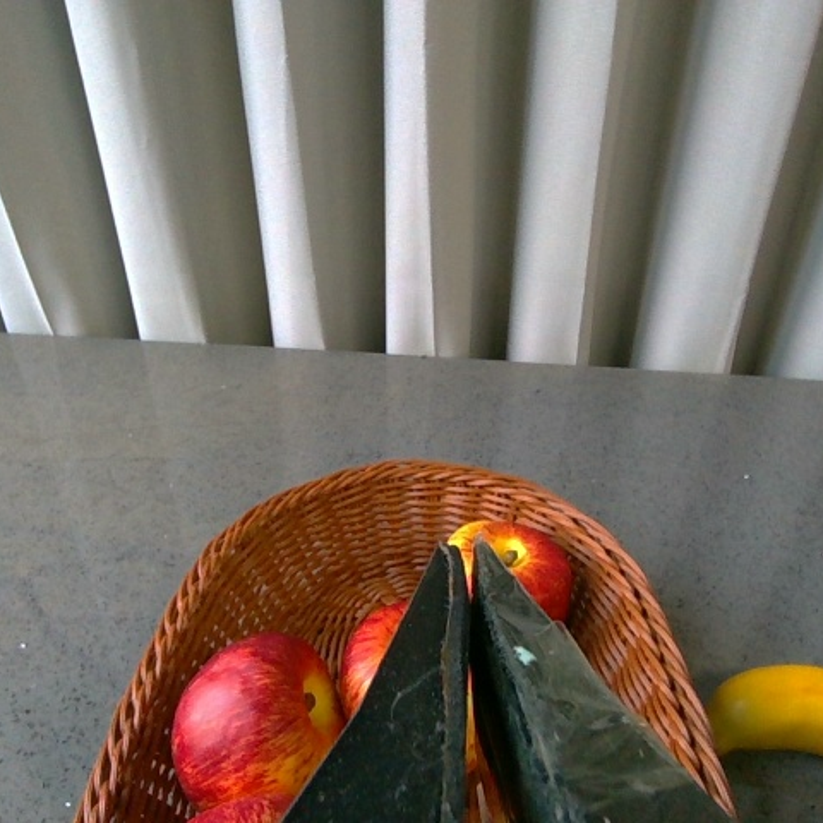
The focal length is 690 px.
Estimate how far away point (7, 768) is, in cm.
33.1
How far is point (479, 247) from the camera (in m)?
0.66
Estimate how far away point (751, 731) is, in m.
0.33
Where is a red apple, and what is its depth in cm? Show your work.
Location: (259, 719)
Edge pixels: (172, 746), (337, 695)
Span in the image = sqrt((337 - 172)^2 + (746 - 695)^2) = 173 px
Real span ≈ 6.8 cm
Distance = focal length * real span / span in the image = 690 * 6.8 / 173 = 27.1 cm
